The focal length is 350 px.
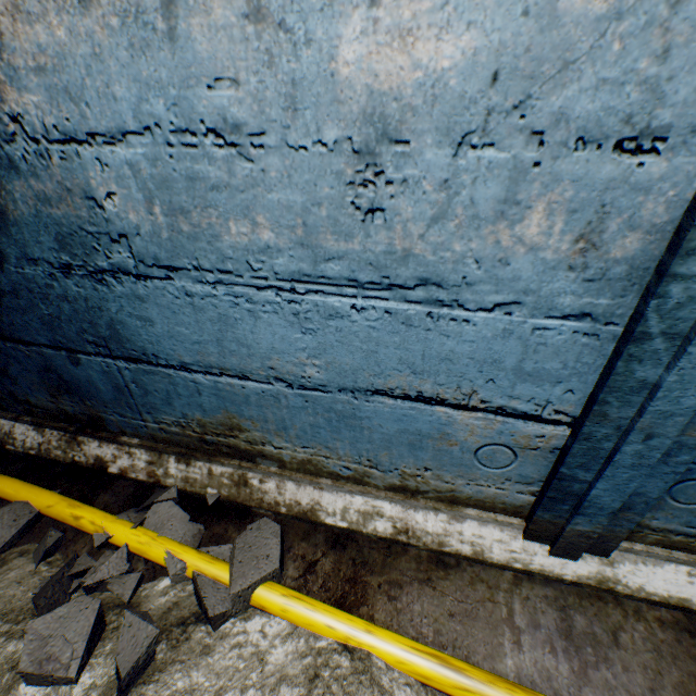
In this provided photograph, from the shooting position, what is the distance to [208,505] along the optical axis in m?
1.41

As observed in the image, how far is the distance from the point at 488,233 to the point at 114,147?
84 cm

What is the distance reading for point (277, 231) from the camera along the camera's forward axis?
80 centimetres

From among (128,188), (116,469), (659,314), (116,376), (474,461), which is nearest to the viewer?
(659,314)

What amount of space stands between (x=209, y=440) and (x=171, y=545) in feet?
1.20

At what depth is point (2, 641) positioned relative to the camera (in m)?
0.98

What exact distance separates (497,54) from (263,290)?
0.66 metres

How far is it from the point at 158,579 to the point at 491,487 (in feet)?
3.81

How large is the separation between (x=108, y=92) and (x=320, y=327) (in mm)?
667

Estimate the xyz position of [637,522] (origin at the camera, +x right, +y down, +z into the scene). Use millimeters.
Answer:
(836, 504, 1004)

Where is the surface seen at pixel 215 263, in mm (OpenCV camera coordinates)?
(-338, -216, 891)

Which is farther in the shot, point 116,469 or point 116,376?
point 116,469

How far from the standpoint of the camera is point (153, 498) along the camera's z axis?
4.53 feet

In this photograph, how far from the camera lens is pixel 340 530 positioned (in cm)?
132

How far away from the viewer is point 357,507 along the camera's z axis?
1289mm

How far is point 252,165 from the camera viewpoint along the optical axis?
2.40 ft

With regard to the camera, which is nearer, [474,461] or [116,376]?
[474,461]

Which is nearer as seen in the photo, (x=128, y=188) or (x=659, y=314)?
(x=659, y=314)

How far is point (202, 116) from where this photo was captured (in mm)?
702

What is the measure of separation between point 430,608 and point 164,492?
1070 mm

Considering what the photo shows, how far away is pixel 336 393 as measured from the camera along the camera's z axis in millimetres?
1049

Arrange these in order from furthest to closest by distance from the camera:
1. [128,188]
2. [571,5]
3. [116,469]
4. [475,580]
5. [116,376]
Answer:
[116,469] → [116,376] → [475,580] → [128,188] → [571,5]

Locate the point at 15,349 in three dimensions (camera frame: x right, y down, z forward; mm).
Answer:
(-1258, 6, 1317)
